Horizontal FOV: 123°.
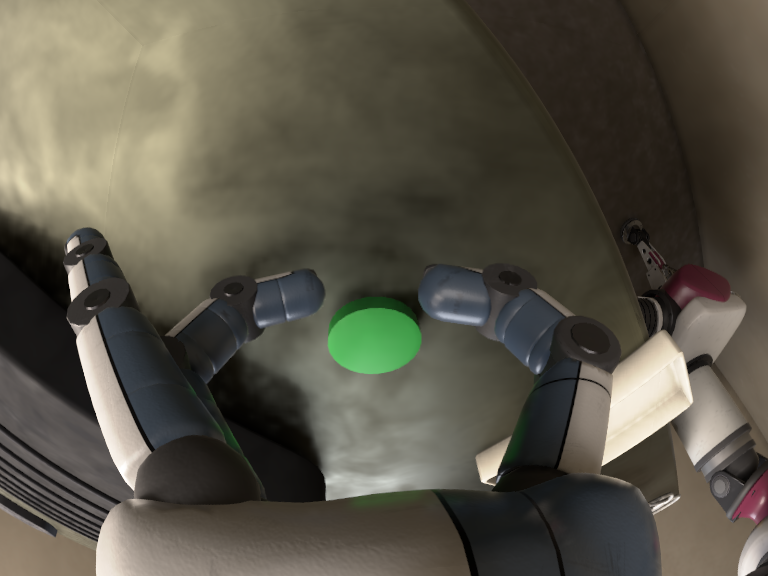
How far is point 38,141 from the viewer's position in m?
0.09

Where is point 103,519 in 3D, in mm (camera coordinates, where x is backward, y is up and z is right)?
(-257, -264, -320)

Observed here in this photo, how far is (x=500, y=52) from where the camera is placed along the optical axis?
0.333 feet

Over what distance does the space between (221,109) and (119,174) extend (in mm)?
53

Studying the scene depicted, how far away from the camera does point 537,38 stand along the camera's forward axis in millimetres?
676

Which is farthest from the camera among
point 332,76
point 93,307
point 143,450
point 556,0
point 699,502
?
point 699,502

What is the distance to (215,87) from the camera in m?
0.10

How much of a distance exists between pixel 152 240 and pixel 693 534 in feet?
8.17

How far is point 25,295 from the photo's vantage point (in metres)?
0.12

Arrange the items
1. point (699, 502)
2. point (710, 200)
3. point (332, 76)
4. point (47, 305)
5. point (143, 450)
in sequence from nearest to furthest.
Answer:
1. point (143, 450)
2. point (332, 76)
3. point (47, 305)
4. point (710, 200)
5. point (699, 502)

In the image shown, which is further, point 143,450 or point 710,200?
point 710,200

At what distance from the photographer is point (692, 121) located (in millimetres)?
693

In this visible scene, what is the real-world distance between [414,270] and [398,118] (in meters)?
0.06

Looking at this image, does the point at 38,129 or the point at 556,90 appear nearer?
the point at 38,129

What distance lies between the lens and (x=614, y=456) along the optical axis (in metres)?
0.27

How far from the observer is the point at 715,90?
0.51 m

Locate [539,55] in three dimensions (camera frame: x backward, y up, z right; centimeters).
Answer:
(-70.3, 57.9, 38.7)

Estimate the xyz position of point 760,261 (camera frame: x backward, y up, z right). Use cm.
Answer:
(-70.4, 8.7, 123.6)

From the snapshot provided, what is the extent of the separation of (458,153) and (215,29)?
0.318 ft

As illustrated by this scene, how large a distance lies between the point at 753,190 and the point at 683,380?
36.89 inches

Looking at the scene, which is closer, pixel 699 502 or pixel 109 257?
pixel 109 257

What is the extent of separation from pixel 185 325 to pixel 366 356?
94 millimetres

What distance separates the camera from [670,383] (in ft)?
0.80
